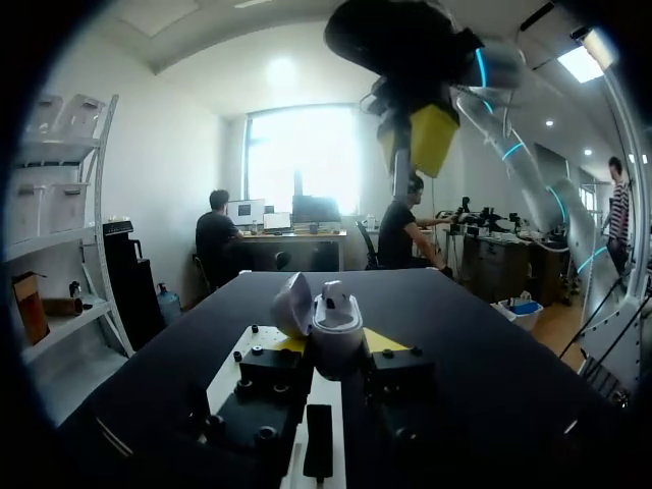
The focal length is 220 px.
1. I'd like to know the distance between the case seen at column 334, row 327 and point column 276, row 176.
About 3.04 m.
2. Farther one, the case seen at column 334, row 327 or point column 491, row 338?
Point column 491, row 338.
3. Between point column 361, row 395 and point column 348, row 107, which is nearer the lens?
Point column 361, row 395.
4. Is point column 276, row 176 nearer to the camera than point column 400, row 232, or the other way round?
Point column 400, row 232.
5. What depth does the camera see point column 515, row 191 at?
About 2.46 m.
